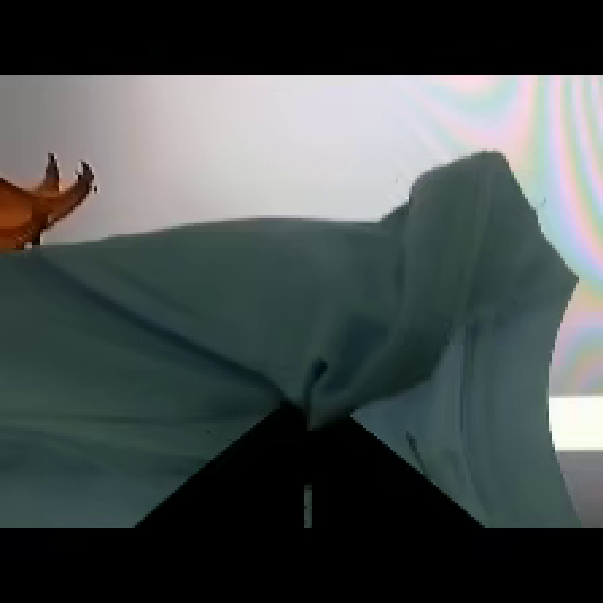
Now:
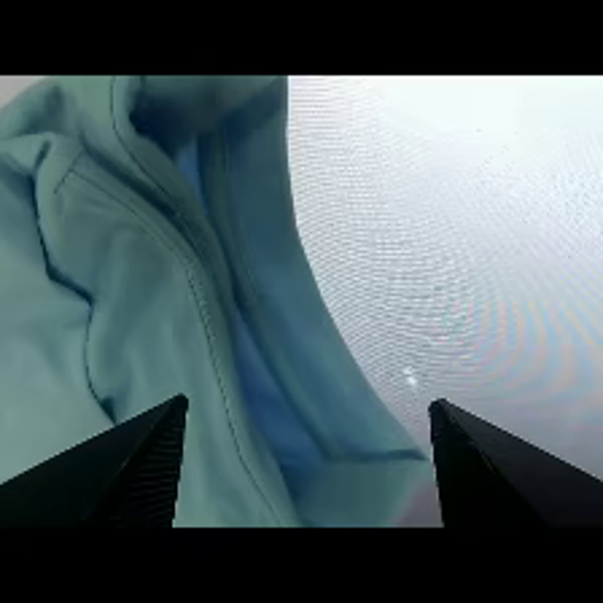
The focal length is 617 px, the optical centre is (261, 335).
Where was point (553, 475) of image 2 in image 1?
on the gripper
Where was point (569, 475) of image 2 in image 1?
on the gripper
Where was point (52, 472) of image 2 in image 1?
on the gripper
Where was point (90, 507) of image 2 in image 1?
on the gripper
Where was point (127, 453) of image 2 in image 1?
on the gripper
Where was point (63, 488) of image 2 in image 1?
on the gripper
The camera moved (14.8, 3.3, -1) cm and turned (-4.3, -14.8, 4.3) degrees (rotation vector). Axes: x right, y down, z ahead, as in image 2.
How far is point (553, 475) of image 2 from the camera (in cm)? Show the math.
In image 1: it moves with the camera, so can't triangulate
Depth by eye ≈ 12.4 cm
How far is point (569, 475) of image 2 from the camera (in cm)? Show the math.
In image 1: it moves with the camera, so can't triangulate
Depth by eye ≈ 12.4 cm
